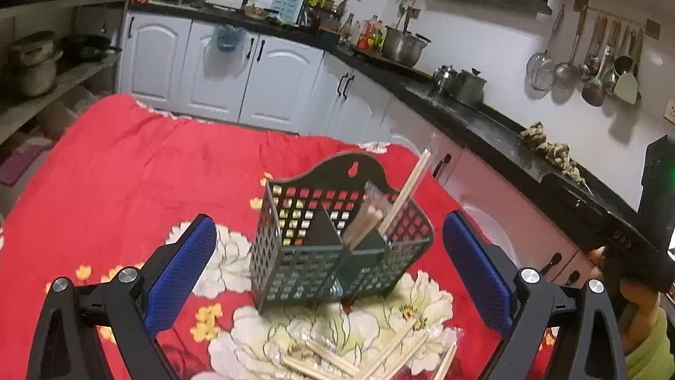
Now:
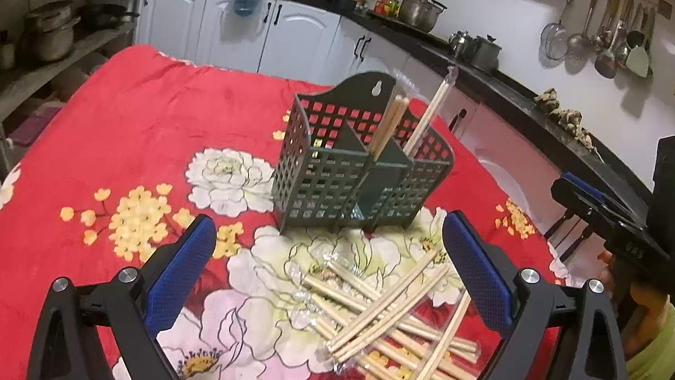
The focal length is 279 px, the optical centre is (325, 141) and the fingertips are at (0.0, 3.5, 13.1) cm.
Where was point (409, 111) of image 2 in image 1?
[388, 185]
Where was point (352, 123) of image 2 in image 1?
[328, 204]
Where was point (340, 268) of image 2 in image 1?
[318, 346]
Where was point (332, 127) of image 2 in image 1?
[307, 209]
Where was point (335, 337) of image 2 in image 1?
out of view
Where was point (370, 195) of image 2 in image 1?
[348, 270]
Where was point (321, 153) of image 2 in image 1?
[294, 250]
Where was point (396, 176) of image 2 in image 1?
[373, 259]
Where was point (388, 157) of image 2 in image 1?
[365, 245]
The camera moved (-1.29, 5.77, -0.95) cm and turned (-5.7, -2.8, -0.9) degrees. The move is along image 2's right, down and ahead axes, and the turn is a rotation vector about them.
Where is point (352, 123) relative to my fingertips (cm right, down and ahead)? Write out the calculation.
Match in image 1: (328, 204)
Lens distortion: small
Corrected for the turn = (328, 204) rotated by (5.7, 2.8, 0.9) degrees = (341, 176)
Parallax in y = 176 - 123 = 53 px
Pixels from centre = 176 - 141 = 35 px
Depth = (focal length * move down - pixels from centre * move ahead) / parallax = (279 * 5.77 - 35 * (-0.95)) / 53 = (1609.83 - (-33.25)) / 53 = 1643.08 / 53 = 31.0 cm
Right of the camera = (x - centre x) * depth / focal length = (352 - 325) * 31.0 / 279 = 3.0 cm
Down from the camera = (y - centre y) * depth / focal length = (123 - 141) * 31.0 / 279 = -2.0 cm
Offset = (right, down, depth) - fingertips = (3.0, -2.0, 31.0) - (0.0, 3.5, 13.1) = (3.0, -5.5, 17.9) cm
Between the fingers? no
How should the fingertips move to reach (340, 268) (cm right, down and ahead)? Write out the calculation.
Match in image 1: (318, 346)
Lens distortion: too large to triangulate
Depth by eye ≈ 25.2 cm
Right of the camera ≈ 1.5 cm
Down from the camera ≈ 12.3 cm
Offset = (right, down, depth) - fingertips = (1.5, 12.3, 25.2) - (0.0, 3.5, 13.1) = (1.5, 8.8, 12.1) cm
Between the fingers? no
